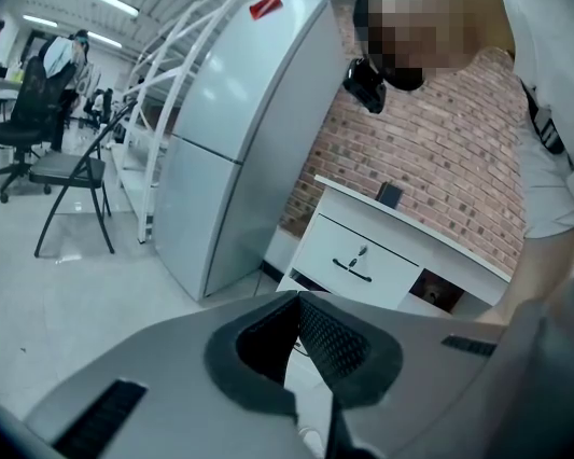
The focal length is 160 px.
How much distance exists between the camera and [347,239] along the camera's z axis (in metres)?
0.416

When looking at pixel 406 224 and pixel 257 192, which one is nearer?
pixel 406 224

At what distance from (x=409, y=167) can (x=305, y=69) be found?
0.732m

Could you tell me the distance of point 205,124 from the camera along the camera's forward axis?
0.522 m

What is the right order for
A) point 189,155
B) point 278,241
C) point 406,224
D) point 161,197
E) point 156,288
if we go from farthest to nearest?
1. point 278,241
2. point 161,197
3. point 156,288
4. point 189,155
5. point 406,224

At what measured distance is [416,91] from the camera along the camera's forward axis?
604mm

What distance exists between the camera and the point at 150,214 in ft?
2.697

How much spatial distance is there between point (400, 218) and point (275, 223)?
0.777 meters

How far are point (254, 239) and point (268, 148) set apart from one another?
49.7 cm

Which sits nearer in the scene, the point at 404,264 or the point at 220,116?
the point at 404,264

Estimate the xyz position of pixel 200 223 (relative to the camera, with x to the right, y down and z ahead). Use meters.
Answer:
(-0.333, -0.018, 0.595)

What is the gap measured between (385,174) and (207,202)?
901 mm

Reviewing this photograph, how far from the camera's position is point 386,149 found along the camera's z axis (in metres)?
0.767

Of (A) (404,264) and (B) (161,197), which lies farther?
(B) (161,197)

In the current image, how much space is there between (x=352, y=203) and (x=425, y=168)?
0.710 meters

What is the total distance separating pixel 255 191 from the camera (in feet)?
2.216

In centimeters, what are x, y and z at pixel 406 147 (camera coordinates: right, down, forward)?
(67.2, -45.0, 71.3)

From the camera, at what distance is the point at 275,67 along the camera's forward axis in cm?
37.4

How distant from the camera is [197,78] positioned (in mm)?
531

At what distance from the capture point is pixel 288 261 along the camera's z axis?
1106 millimetres

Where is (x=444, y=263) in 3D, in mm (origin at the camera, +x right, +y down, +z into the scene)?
(387, 96, 308)

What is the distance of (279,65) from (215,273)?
0.867 metres

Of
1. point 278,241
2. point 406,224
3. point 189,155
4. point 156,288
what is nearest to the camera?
point 406,224
